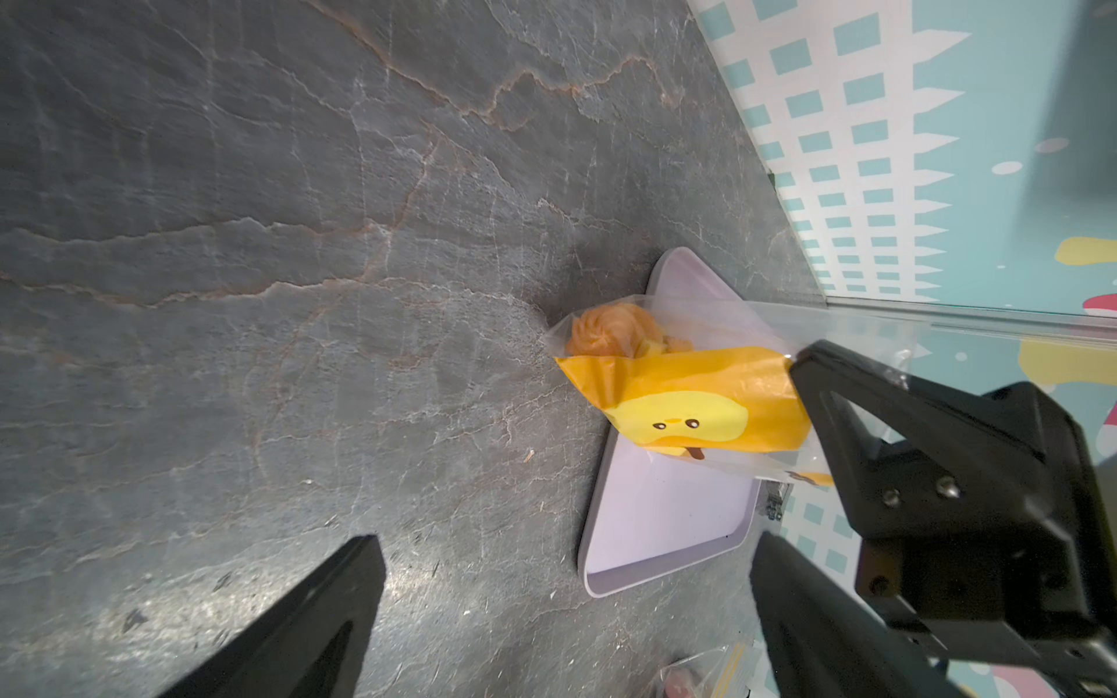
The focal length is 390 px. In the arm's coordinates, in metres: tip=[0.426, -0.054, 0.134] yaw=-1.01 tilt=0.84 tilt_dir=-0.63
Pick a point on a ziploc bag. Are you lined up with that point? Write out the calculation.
Ziploc bag: at (676, 364)
Going straight down, the gripper lands at: (374, 423)
Offset right in the image ≈ 0.119 m
Offset up in the image ≈ 0.018 m
Image right, in the arm's axes = (cos(yaw), sin(yaw)) = (cos(-1.01), sin(-1.01)) = (0.532, -0.847)
Image up, in the arm's axes = (-sin(yaw), cos(yaw)) = (0.847, 0.532)
Move = offset right * image right + offset up * image up = 0.119 * (0.532, -0.847) + 0.018 * (0.847, 0.532) = (0.079, -0.091) m
Goal = tip + move = (0.426, -0.054) + (0.079, -0.091) = (0.505, -0.145) m
Distance to move = sqrt(0.079^2 + (-0.091)^2) = 0.121 m
Lined up (within 0.02 m)? 0.121 >= 0.02, so no
